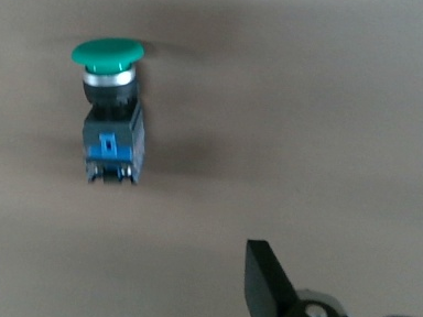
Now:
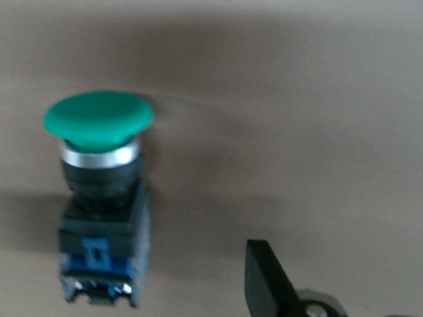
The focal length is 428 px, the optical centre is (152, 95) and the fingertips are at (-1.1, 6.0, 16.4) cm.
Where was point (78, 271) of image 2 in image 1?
[96, 158]
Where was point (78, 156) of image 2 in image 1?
[95, 78]
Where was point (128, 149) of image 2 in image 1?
[128, 73]
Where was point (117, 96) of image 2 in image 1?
[120, 40]
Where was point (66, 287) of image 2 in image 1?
[88, 171]
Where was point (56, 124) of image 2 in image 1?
[79, 56]
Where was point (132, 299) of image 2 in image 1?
[133, 179]
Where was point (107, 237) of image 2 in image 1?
[115, 132]
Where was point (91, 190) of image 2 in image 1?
[104, 102]
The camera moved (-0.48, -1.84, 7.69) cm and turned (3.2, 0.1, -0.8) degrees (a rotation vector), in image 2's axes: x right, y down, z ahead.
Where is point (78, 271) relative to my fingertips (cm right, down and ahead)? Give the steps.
In image 1: (96, 158)
Lens distortion: small
Without the rotation = (96, 158) rotated by (-3.2, -0.1, 0.8) degrees = (94, 182)
Disparity in y = 182 - 271 = -89 px
Pixels from centre = 182 - 95 = 87 px
Depth = (focal length * move down - pixels from centre * move ahead) / disparity = (428 * (-1.84) - 87 * 7.69) / (-89) = (-787.52 - 669.03) / (-89) = -1456.55 / (-89) = 16.4 cm
Right of the camera = (x - centre x) * depth / focal length = (78 - 152) * 16.4 / 428 = -2.8 cm
Down from the camera = (y - centre y) * depth / focal length = (271 - 95) * 16.4 / 428 = 6.7 cm
Offset = (right, down, depth) - fingertips = (-2.8, 6.7, 16.4) - (-1.1, 6.0, 16.4) = (-1.7, 0.7, 0.0) cm
Between the fingers? yes
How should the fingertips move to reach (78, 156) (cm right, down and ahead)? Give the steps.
In image 1: (95, 78)
Lens distortion: small
Without the rotation = (95, 78) rotated by (-3.2, -0.1, 0.8) degrees = (94, 101)
Disparity in y = 101 - 156 = -55 px
Pixels from centre = 101 - 95 = 6 px
Depth = (focal length * move down - pixels from centre * move ahead) / disparity = (428 * (-1.84) - 6 * 7.69) / (-55) = (-787.52 - 46.14) / (-55) = -833.66 / (-55) = 15.2 cm
Right of the camera = (x - centre x) * depth / focal length = (78 - 152) * 15.2 / 428 = -2.6 cm
Down from the camera = (y - centre y) * depth / focal length = (156 - 95) * 15.2 / 428 = 2.2 cm
Offset = (right, down, depth) - fingertips = (-2.6, 2.2, 15.2) - (-1.1, 6.0, 16.4) = (-1.5, -3.8, -1.2) cm
Between the fingers? no
